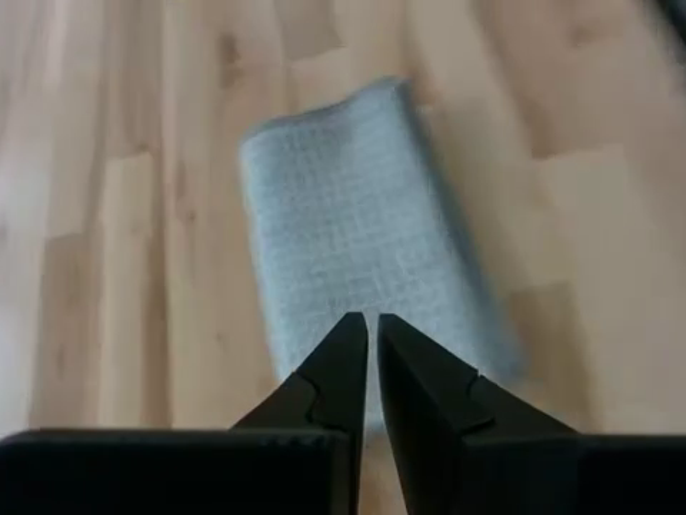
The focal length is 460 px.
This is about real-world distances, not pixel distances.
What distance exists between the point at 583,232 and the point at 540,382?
0.08m

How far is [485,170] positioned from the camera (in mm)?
264

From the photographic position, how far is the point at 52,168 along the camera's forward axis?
32.3 centimetres

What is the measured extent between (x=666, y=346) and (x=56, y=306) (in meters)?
0.33

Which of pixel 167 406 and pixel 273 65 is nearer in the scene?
pixel 167 406

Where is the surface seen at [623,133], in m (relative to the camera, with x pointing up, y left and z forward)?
(0.068, -0.155, 0.259)

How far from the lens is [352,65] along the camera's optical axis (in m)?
0.31

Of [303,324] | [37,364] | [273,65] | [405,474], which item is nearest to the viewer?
[405,474]

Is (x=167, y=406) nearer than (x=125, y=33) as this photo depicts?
Yes

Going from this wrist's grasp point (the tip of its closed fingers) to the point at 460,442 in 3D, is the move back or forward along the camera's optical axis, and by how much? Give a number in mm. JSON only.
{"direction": "back", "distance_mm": 52}

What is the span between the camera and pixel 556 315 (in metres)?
0.23

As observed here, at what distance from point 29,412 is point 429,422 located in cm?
27.5

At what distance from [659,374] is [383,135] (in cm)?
17.3

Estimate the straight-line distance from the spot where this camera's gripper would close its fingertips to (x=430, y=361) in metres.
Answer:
0.03

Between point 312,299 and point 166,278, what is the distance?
0.10 m

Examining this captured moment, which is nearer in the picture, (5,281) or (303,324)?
(303,324)

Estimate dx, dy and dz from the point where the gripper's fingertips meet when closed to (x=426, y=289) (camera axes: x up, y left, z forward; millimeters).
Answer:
(5, -32, 108)

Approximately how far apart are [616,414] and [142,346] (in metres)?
0.24

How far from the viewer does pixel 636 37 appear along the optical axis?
0.921 ft

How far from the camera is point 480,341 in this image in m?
0.20

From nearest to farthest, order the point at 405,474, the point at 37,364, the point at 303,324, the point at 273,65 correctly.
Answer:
the point at 405,474, the point at 303,324, the point at 37,364, the point at 273,65

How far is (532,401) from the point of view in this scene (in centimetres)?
21.6

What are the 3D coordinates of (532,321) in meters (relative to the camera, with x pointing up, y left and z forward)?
(-0.031, -0.093, 0.229)

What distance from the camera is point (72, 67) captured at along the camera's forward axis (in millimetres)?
361

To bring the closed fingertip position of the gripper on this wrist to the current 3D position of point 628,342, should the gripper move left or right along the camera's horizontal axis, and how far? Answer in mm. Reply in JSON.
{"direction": "right", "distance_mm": 126}

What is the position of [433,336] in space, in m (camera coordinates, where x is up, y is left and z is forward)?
(-0.036, -0.041, 0.210)

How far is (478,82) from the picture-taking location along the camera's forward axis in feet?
0.95
